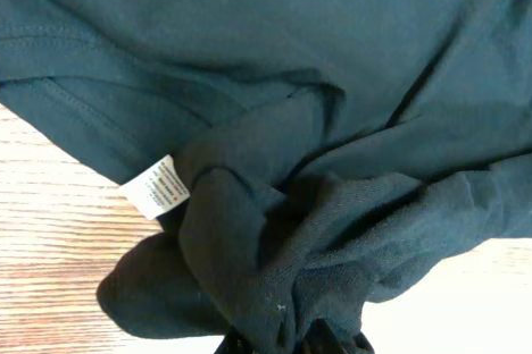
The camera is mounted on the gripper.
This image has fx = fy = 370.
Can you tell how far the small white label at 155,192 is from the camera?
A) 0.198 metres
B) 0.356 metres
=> A
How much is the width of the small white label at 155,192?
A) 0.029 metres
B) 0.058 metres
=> A
